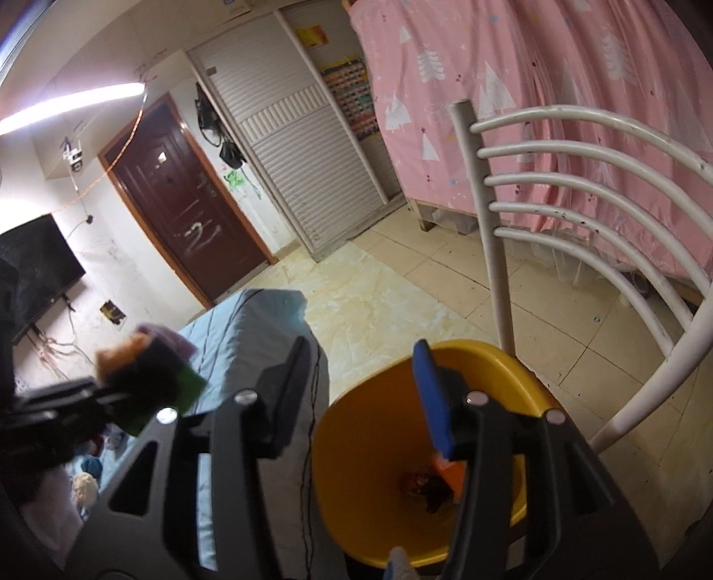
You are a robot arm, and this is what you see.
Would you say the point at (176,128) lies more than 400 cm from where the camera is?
no
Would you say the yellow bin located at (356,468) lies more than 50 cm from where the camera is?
no
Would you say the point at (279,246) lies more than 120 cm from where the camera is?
yes
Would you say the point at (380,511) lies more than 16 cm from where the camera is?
yes
